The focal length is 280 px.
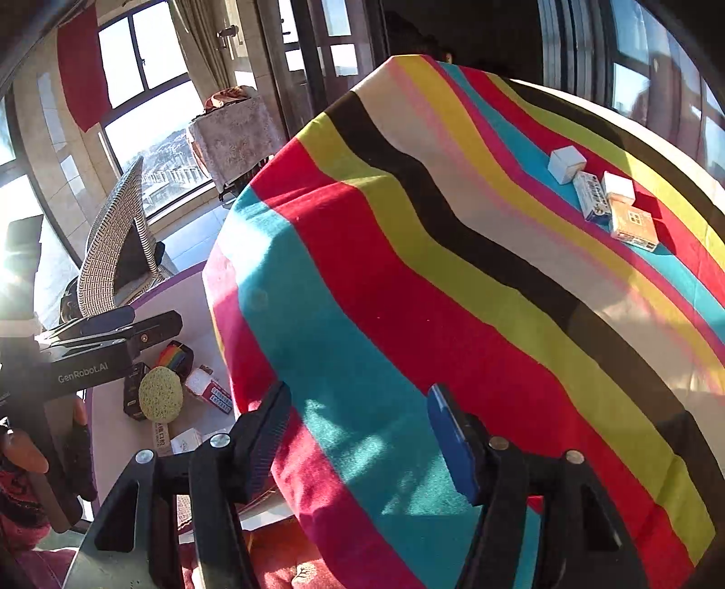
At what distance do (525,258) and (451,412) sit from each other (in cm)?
18.1

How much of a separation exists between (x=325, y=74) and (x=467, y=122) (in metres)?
1.080

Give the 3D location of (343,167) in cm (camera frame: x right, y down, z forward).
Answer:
(-1.5, -13.6, 24.0)

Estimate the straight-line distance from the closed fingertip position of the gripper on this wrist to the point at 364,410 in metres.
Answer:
0.024

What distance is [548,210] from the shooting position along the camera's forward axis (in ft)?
0.838

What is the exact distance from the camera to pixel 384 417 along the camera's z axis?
14.1cm

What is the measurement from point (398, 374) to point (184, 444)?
0.253m

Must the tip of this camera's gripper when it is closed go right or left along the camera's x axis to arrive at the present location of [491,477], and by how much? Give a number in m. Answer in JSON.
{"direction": "right", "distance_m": 0.036}

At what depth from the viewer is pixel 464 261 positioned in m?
0.213

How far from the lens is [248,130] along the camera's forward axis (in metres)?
1.206

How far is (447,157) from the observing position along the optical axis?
263 millimetres

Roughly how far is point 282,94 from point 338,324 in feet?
5.530

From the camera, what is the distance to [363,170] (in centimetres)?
23.8

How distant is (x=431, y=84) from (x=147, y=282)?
800 millimetres

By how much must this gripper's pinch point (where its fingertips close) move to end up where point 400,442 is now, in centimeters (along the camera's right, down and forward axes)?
(2.0, 3.1, 0.1)

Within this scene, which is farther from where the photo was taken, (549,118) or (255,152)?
(255,152)

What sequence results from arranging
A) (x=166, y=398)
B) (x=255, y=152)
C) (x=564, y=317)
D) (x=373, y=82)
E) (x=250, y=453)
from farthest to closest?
1. (x=255, y=152)
2. (x=166, y=398)
3. (x=373, y=82)
4. (x=564, y=317)
5. (x=250, y=453)

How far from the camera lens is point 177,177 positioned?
1777 millimetres

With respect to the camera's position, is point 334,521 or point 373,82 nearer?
point 334,521

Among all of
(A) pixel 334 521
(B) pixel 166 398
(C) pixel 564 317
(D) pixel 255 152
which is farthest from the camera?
(D) pixel 255 152

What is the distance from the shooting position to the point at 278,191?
23.0 centimetres

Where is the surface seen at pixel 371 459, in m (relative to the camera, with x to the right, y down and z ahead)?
(0.006, 0.075, 0.126)

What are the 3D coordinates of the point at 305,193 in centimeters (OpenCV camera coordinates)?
(-4.6, -10.1, 22.2)

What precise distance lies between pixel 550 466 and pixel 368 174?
0.819 ft

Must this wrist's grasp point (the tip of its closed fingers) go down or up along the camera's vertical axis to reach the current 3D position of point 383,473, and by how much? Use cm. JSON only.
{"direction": "down", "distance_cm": 4.4}

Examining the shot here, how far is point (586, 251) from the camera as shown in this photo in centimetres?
20.7

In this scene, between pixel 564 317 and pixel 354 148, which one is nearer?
pixel 564 317
